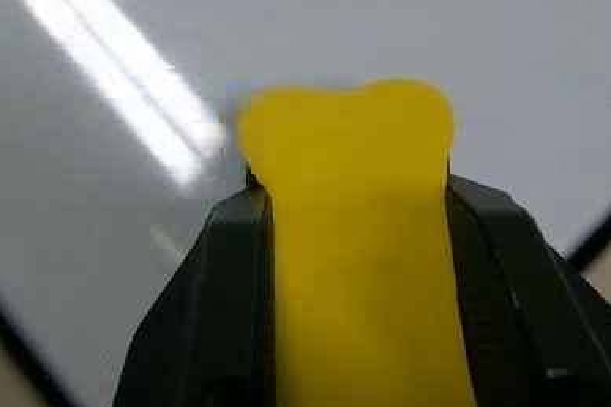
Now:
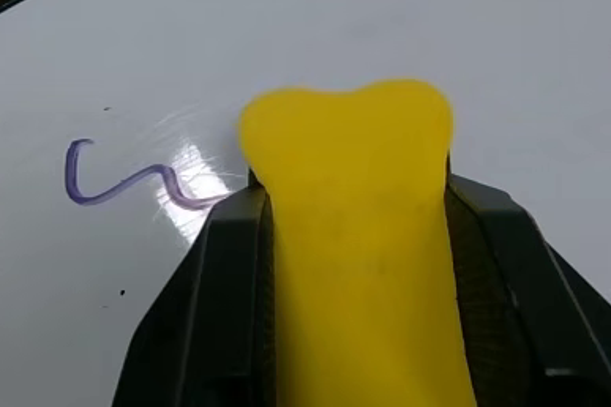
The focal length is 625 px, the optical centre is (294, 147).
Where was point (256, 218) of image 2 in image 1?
on the gripper
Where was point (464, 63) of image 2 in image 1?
out of view
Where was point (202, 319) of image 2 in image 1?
on the gripper
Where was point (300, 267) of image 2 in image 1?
moved
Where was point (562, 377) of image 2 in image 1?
on the gripper
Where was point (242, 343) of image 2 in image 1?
on the gripper
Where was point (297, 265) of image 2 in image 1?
moved
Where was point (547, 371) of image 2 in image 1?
on the gripper
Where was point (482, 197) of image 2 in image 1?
on the gripper
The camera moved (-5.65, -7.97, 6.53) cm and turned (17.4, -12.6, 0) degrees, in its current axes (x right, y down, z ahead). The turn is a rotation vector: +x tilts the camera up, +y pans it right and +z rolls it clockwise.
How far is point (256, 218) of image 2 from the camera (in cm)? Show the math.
Match in image 1: it moves with the camera, so can't triangulate
Estimated depth ≈ 8.4 cm
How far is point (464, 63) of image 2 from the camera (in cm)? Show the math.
Match in image 1: out of view, so can't triangulate
Estimated depth ≈ 13.2 cm
